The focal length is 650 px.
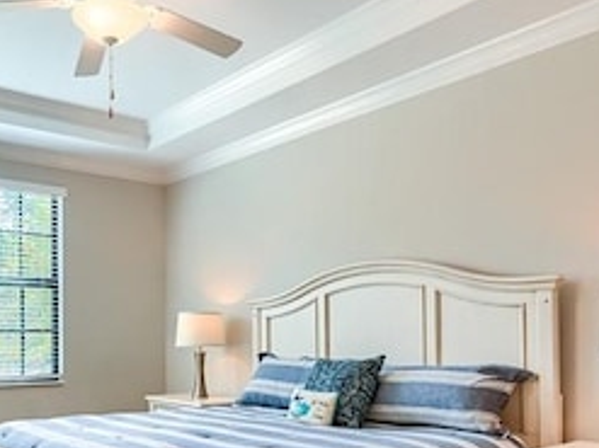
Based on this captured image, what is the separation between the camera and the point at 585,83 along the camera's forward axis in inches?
134

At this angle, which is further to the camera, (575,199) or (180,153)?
(180,153)

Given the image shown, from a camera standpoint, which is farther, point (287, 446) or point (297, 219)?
point (297, 219)

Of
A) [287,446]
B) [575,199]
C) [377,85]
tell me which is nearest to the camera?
[287,446]

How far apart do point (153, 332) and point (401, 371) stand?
8.72ft

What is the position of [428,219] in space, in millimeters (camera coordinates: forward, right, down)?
(3878, 671, 3)

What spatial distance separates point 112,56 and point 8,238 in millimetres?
1793

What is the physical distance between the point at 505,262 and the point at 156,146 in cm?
265

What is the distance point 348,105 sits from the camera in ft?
14.1

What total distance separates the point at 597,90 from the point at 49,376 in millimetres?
3894

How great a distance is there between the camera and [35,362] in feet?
15.4

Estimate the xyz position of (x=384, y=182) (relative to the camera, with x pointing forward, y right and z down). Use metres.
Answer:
(4.09, 0.46, -0.21)

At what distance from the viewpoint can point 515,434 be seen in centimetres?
322

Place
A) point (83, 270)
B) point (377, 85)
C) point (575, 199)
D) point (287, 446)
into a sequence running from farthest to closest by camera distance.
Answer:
point (83, 270) → point (377, 85) → point (575, 199) → point (287, 446)

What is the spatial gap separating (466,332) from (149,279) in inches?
113

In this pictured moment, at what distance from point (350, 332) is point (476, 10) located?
1.79 metres

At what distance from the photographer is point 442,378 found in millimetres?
3300

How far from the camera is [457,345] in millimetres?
3572

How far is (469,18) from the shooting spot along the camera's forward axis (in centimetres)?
333

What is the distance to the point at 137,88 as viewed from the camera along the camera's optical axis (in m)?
4.27

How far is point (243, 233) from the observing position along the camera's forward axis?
4.93 m

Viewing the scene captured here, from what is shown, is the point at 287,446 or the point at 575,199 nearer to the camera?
the point at 287,446

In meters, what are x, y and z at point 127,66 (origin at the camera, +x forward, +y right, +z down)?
(3.92, -1.03, -0.91)
